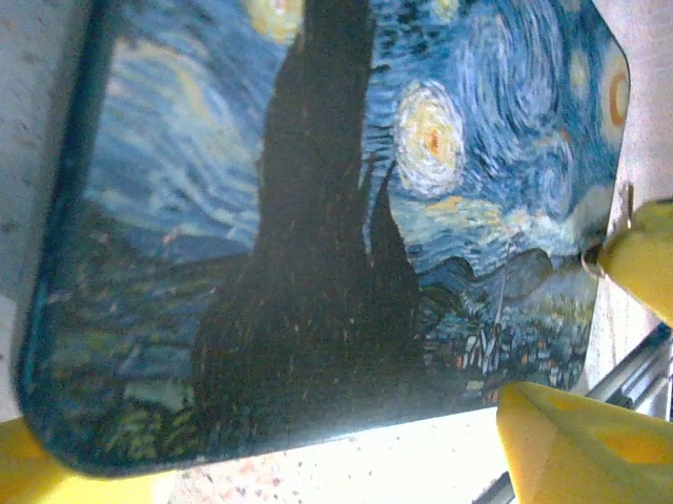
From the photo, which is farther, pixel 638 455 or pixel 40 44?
pixel 40 44

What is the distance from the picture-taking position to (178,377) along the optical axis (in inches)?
3.11

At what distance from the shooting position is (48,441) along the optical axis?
0.069 metres

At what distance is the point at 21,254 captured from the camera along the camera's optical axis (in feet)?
0.335

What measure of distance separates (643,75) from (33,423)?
52.2 cm

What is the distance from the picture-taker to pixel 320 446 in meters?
0.173

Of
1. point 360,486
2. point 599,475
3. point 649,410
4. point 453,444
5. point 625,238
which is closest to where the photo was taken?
point 599,475

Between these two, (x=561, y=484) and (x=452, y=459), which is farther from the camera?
(x=452, y=459)

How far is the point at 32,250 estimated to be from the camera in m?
0.103

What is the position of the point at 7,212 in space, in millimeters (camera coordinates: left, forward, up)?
(81, 100, 10)

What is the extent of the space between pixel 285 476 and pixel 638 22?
0.476 m

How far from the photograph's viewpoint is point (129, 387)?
74 mm

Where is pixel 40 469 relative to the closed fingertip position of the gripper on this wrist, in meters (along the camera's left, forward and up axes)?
(0.043, -0.036, 0.003)

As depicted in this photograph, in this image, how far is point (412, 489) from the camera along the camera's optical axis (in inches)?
8.56

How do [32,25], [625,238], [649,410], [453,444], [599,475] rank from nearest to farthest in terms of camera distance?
[599,475], [32,25], [625,238], [453,444], [649,410]

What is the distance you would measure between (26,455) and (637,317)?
0.556 metres

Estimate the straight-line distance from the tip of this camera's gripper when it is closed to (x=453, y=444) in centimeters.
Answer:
17.9

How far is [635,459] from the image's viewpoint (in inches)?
2.75

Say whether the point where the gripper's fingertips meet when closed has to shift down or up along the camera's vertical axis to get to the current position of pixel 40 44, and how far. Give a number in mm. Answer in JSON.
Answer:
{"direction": "up", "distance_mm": 86}

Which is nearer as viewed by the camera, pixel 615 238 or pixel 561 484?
pixel 561 484

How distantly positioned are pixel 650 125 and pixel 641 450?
0.482 m

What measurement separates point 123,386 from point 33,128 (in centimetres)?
7.2

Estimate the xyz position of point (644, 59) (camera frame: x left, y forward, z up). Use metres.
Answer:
(-0.300, 0.395, 0.188)

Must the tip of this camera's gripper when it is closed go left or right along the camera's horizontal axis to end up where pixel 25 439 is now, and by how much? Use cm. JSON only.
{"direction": "left", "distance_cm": 5.2}

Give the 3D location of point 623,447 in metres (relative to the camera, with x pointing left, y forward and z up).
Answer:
(-0.049, 0.070, -0.034)

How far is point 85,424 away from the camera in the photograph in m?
0.071

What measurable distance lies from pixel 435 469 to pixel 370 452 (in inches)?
2.39
